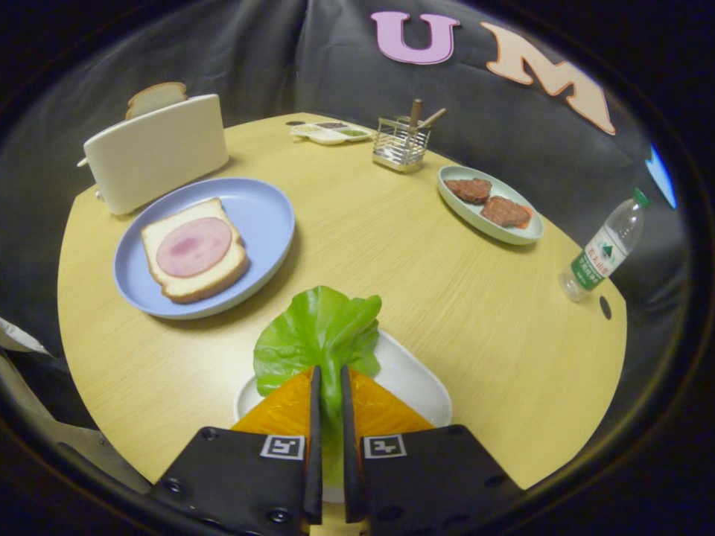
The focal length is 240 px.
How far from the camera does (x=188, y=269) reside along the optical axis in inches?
7.19

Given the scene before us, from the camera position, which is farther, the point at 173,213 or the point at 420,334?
the point at 173,213

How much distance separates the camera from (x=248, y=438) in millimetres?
59

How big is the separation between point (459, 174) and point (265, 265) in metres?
0.39

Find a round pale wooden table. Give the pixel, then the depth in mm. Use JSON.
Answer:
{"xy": [374, 246], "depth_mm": 273}

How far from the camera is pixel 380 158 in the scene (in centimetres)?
39.2

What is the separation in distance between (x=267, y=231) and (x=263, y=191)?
2.57 inches

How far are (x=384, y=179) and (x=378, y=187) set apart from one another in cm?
3.6

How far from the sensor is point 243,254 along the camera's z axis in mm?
204

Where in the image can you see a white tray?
(418,380)

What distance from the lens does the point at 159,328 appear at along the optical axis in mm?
163

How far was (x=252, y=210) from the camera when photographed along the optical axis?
10.21 inches

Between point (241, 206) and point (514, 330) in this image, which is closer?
point (514, 330)

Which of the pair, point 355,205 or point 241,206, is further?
point 355,205

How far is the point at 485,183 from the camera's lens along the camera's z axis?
39.5cm

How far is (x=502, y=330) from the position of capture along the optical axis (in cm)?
22.3

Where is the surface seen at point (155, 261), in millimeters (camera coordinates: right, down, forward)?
(-198, -10, 181)

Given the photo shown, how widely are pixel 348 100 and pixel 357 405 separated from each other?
2.941 ft

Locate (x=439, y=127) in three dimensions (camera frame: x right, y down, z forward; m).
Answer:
(0.240, -0.450, 0.550)
